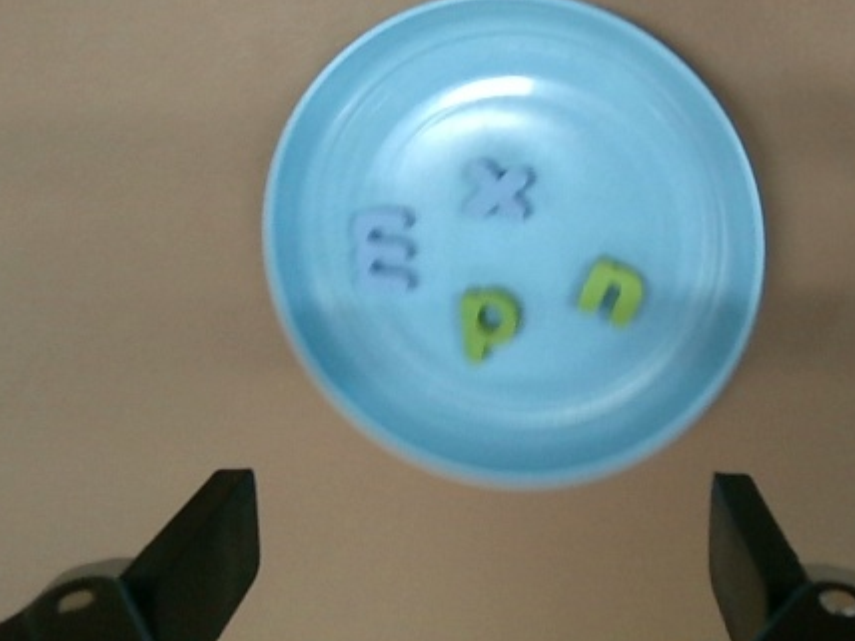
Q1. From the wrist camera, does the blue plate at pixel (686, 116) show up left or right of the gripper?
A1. right

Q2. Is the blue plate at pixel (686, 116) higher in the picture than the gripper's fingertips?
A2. yes

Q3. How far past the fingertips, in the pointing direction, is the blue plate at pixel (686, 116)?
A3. roughly 13.7 centimetres

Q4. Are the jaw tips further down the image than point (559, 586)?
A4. no

